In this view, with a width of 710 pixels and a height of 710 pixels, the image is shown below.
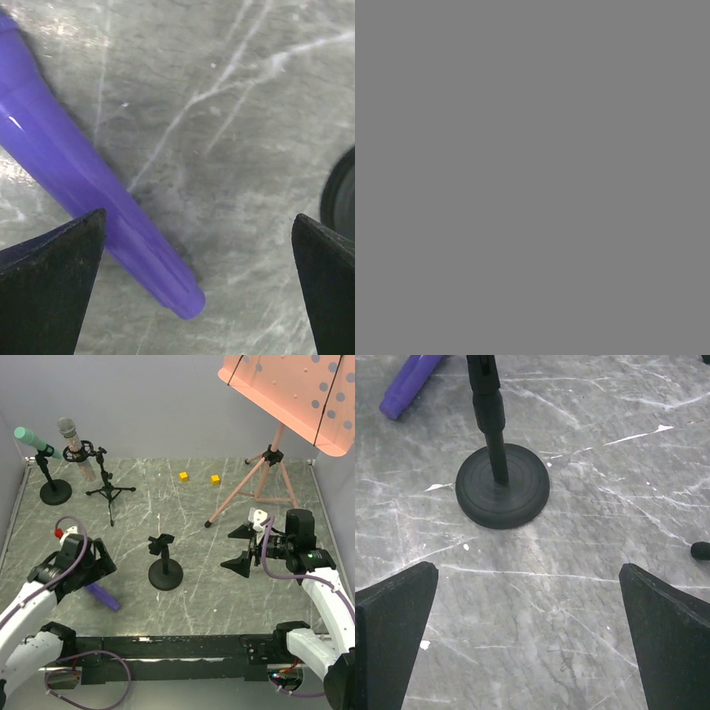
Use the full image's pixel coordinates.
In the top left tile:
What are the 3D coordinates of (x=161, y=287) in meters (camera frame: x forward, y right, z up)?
(0.209, -0.010, -0.071)

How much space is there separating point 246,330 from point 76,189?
0.201 m

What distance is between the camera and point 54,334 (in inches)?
4.18

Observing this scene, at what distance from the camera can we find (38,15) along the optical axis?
0.179 meters

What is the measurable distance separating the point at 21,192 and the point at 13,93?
7.2 cm

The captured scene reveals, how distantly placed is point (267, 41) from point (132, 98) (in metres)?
0.098

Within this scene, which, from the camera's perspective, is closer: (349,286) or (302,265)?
(349,286)

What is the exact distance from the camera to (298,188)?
24.8cm

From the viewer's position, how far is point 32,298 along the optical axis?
0.308 feet

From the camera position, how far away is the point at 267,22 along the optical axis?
0.677ft

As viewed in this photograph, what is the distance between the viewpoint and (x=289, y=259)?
0.874 ft

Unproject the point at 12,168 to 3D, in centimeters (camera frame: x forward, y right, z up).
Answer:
(19.7, -9.6, 0.5)

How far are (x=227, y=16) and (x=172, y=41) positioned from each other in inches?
1.55

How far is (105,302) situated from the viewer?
0.237 metres

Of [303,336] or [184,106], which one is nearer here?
[184,106]

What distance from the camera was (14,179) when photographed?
19.9 cm

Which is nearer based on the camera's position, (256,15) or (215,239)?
(256,15)
